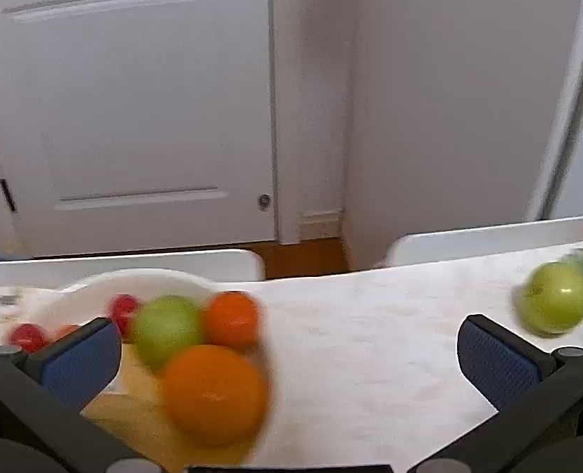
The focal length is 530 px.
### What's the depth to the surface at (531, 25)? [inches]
17.5 inches

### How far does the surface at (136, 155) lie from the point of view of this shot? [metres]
1.299 metres

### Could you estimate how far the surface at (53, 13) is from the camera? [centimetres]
102.1 centimetres

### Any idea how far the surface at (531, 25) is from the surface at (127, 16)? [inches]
35.6 inches

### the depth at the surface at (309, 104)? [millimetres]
1269 millimetres

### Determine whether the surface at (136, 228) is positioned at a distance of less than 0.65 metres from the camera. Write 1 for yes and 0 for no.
0

